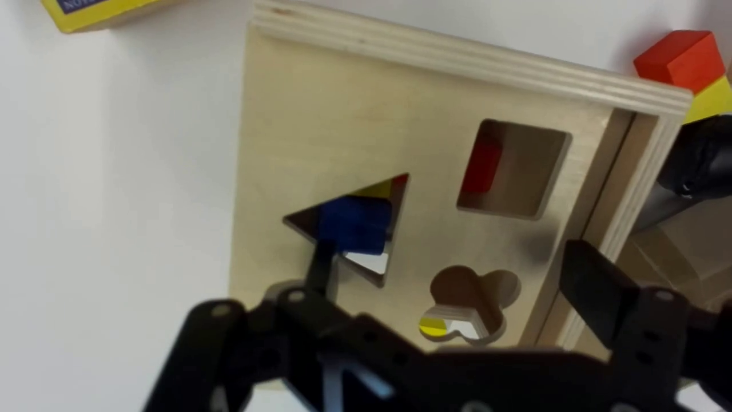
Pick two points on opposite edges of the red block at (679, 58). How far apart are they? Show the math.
Physical size ≈ 4.0 cm
Edge pixels: (664, 37), (701, 90)
Apparent size = √((701 − 664)² + (90 − 37)²) = 65 px
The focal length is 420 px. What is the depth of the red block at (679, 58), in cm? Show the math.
Distance = focal length × physical size / apparent size = 420 × 4.0 / 65 = 25.8 cm
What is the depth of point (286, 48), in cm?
12.5
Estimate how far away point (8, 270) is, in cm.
28.4
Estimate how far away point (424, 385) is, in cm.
7.5
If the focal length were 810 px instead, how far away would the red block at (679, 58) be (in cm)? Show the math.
Distance = focal length × physical size / apparent size = 810 × 4.0 / 65 = 49.8 cm
